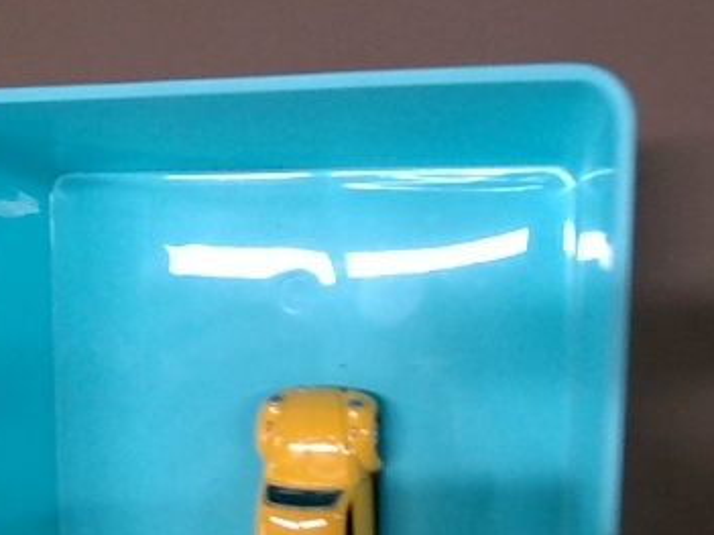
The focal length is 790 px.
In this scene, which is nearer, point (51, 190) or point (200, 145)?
point (200, 145)

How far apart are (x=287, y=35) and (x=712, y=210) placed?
179 millimetres

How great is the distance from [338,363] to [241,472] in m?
0.06

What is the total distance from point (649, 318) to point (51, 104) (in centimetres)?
21.6

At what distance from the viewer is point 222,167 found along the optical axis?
0.33 m

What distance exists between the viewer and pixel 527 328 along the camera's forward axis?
29.9 centimetres

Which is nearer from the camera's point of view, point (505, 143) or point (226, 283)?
point (505, 143)

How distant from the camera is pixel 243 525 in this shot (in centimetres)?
32.7

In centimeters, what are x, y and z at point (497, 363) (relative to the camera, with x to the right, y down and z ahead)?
(5.4, 3.7, 30.2)

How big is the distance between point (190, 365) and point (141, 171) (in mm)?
83

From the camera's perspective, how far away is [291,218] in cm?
32.5

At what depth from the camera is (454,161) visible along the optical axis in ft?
0.99

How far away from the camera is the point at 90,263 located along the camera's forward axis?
1.131ft

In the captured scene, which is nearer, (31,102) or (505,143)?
(31,102)

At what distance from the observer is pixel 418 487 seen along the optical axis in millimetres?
308

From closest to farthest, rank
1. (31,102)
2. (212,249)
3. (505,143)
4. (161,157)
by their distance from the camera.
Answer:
(31,102) < (505,143) < (161,157) < (212,249)

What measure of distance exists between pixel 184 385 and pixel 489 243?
0.461 feet

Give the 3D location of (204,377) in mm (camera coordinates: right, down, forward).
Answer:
(-64, 46, 332)

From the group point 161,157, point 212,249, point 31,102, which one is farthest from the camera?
point 212,249

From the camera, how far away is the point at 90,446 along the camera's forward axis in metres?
0.34

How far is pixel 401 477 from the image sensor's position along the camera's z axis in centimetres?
31.0

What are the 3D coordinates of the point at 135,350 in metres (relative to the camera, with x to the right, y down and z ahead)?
(-0.094, 0.036, 0.340)

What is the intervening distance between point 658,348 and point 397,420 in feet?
0.34
